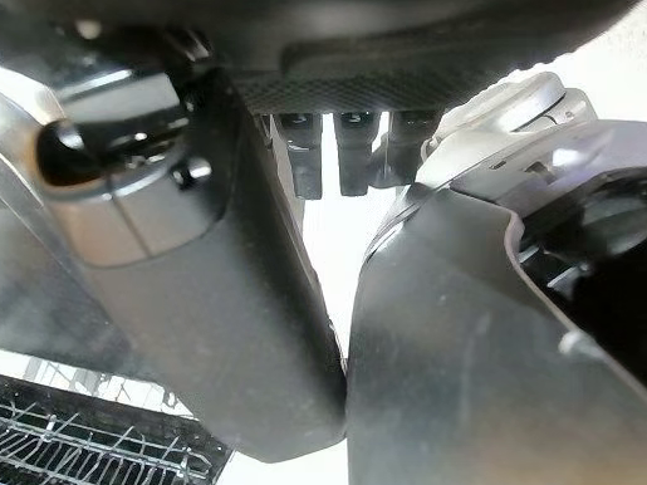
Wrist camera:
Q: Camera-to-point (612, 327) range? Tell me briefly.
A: It's 7.1 cm away.
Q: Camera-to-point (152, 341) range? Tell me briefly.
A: It's 6.4 cm away.
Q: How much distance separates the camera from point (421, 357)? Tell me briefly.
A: Roughly 6.4 cm from the viewpoint.
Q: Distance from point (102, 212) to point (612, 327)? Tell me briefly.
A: 8.8 cm or so.
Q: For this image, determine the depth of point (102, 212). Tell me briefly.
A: I'd estimate 4.9 cm.
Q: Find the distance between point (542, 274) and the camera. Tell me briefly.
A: Maybe 7.8 cm.
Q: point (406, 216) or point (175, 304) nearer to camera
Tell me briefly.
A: That would be point (175, 304).
